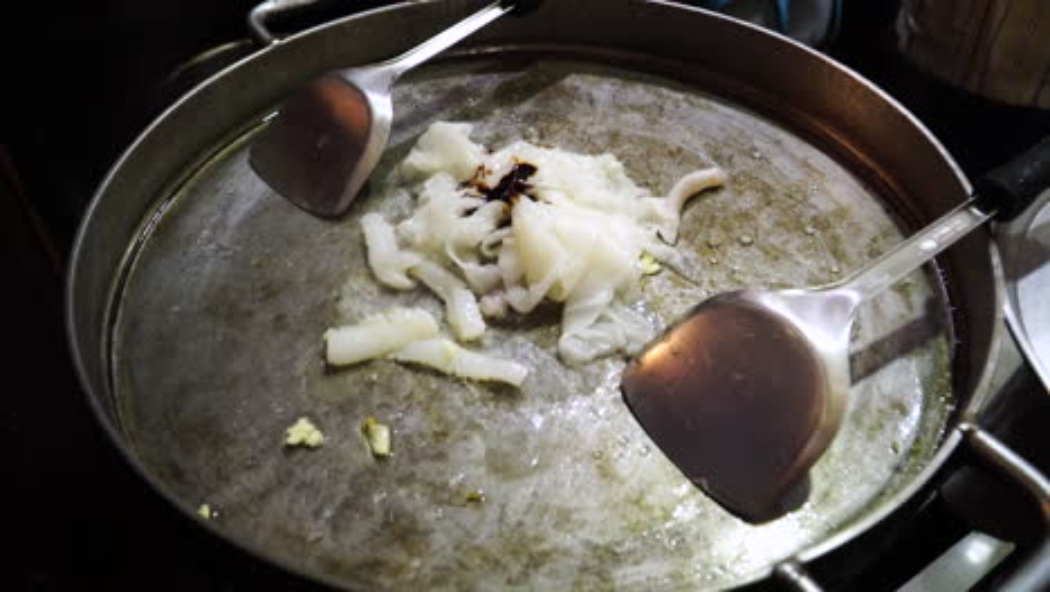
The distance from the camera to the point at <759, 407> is 0.623 meters.
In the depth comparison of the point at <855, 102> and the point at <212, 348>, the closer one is the point at <212, 348>.
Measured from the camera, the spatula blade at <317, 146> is 0.766 meters away.
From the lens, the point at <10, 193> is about 0.868 meters away.
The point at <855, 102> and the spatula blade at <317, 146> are 0.328 meters apart.
